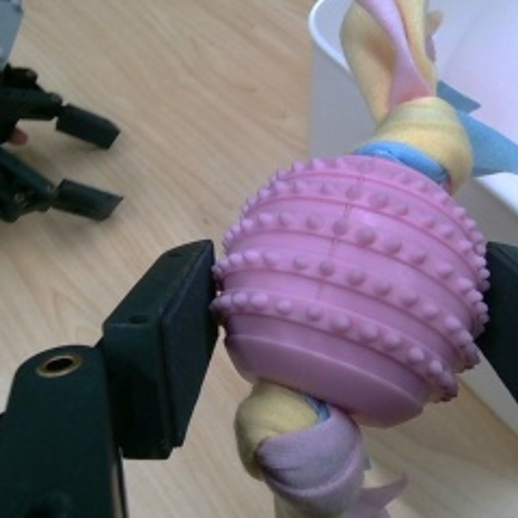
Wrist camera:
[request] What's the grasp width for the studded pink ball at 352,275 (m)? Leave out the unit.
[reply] 0.052
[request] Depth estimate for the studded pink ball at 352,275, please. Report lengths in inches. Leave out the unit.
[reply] 3.0
